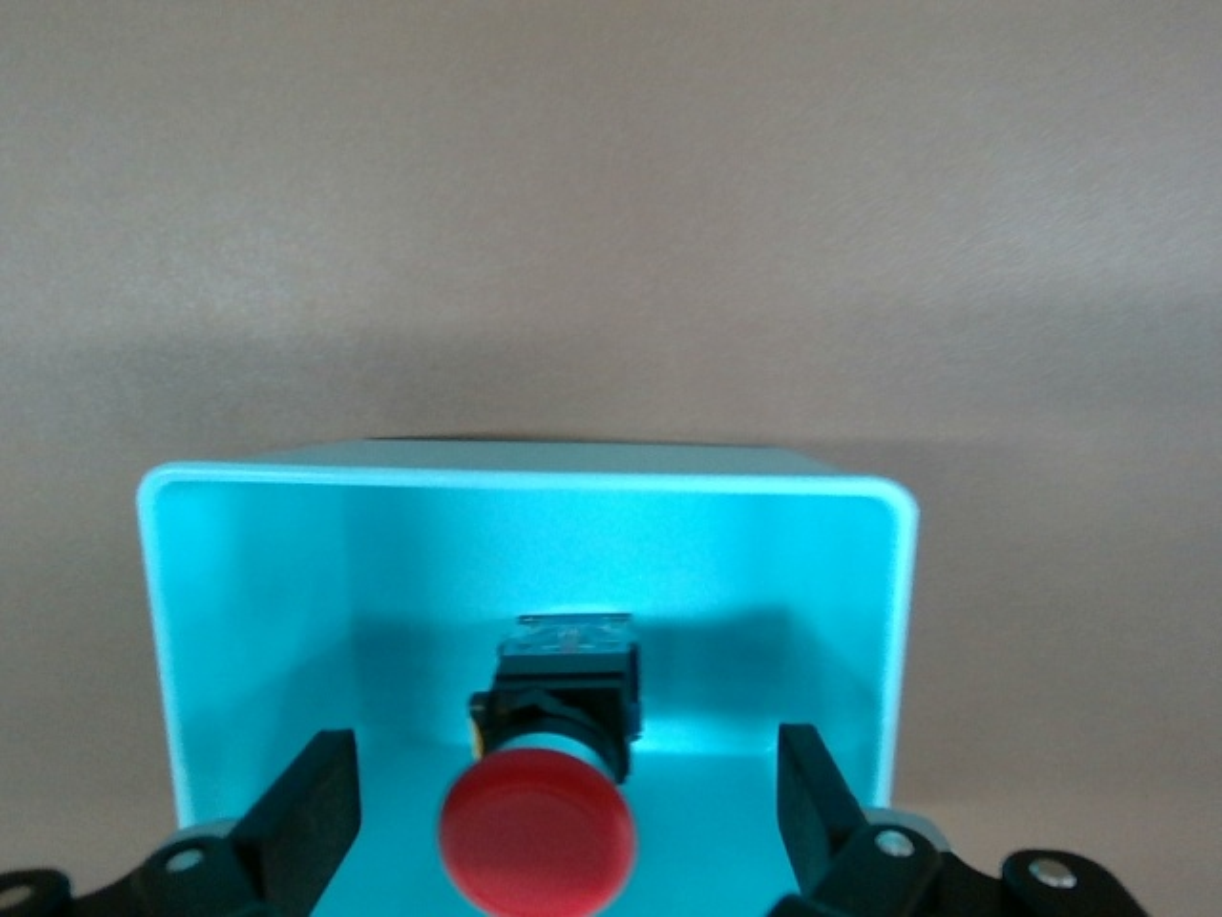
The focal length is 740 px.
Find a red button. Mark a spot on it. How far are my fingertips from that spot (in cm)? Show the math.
Where the fingertips would meet: at (570, 746), depth: about 16.4 cm
Red button: at (537, 830), depth: about 13.7 cm
Ahead = object depth - fingertip depth = 13.7 - 16.4 = -2.7 cm
Right of the fingertips: about -0.5 cm
Down from the fingertips: about 0.6 cm
Straight-line distance = sqrt(ahead^2 + right^2 + down^2) = sqrt((-2.7)^2 + (-0.5)^2 + 0.6^2) = 2.8 cm
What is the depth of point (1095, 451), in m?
0.199
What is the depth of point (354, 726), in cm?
21.7
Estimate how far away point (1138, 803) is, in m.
0.219
